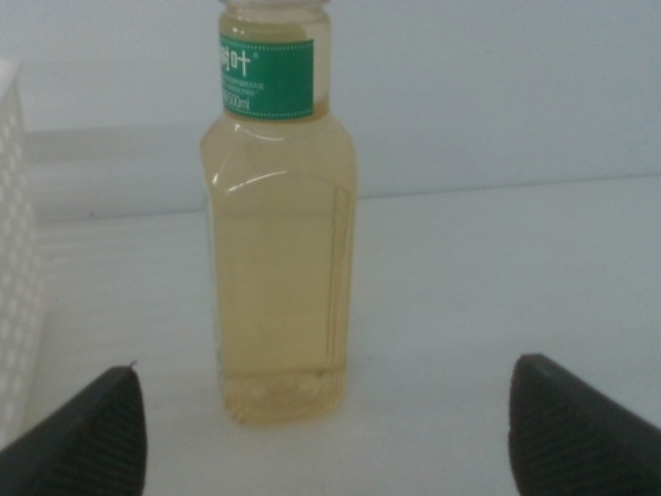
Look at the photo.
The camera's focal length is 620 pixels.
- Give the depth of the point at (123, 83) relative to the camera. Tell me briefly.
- 400 mm.
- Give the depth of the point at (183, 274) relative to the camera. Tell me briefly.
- 397 mm.
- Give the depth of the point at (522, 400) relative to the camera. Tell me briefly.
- 114 mm.
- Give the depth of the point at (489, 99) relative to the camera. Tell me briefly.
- 462 mm.
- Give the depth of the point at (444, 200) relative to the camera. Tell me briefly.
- 495 mm.
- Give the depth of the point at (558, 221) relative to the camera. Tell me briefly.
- 475 mm.
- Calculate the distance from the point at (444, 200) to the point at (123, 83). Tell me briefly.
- Around 253 mm.
